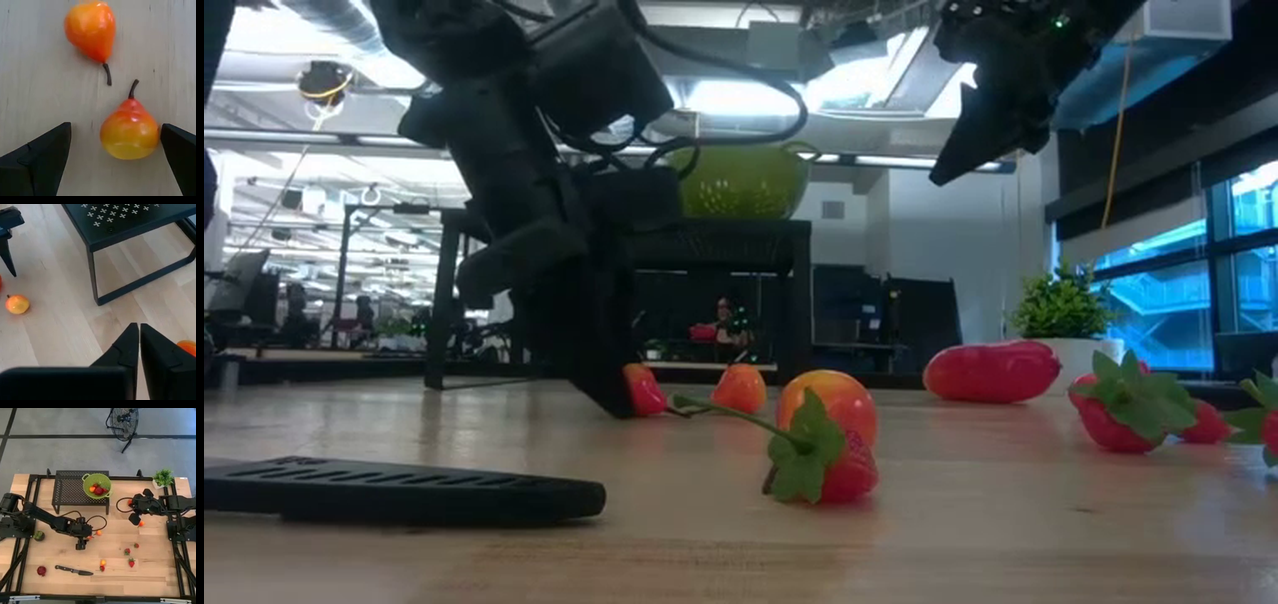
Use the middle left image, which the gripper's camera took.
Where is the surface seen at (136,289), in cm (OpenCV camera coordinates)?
(7.4, -2.3, 32.9)

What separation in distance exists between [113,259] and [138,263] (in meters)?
0.05

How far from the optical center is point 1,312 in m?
0.32

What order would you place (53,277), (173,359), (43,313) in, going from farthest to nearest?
(53,277) → (43,313) → (173,359)

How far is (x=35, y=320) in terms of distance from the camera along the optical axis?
1.020ft

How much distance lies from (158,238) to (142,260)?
0.07 metres

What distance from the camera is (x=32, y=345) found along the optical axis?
0.963 feet

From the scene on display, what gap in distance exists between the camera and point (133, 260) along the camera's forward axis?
35.7 cm

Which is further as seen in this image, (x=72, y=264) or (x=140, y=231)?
(x=72, y=264)

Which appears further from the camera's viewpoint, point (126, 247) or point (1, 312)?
point (126, 247)

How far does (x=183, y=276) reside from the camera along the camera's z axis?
1.110ft

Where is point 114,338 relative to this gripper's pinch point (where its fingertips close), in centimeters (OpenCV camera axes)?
(0.1, 4.3, 18.6)

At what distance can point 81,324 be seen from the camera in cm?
30.5

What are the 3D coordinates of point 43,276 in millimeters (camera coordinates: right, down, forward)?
(-99, -47, 346)

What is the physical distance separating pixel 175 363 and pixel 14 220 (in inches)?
11.92

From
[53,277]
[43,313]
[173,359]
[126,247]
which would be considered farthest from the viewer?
[126,247]

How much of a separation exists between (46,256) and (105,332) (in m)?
0.20

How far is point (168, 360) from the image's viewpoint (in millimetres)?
60

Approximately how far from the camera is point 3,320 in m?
0.31

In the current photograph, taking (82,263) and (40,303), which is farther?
(82,263)

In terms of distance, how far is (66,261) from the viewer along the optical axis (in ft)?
1.18

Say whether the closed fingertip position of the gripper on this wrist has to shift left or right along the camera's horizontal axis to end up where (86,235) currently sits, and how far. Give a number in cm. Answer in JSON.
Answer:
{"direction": "left", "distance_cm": 3.7}

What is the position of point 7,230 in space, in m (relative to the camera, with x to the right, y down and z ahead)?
(-0.135, -0.109, 0.290)

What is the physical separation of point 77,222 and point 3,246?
0.539 ft

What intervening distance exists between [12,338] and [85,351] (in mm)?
117

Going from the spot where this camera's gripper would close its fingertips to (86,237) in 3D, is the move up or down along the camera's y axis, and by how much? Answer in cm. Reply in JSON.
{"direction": "up", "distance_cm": 8.4}

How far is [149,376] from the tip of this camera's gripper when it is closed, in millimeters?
32
